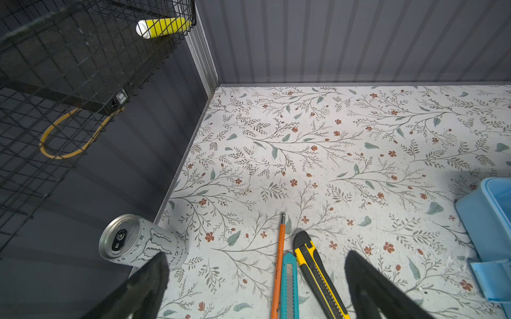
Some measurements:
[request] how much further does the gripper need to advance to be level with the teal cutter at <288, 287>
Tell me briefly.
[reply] 4.5 in in the pointing direction.
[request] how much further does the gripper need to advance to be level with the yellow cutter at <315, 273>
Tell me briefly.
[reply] 4.9 in in the pointing direction.
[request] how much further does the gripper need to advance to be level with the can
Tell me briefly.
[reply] 4.1 in in the pointing direction.
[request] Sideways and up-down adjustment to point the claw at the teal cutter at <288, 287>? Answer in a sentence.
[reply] You'd go 2.2 in right and 8.8 in down.
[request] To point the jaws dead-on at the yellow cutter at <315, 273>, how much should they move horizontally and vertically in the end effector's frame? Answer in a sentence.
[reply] Shift 4.0 in right and 8.0 in down.
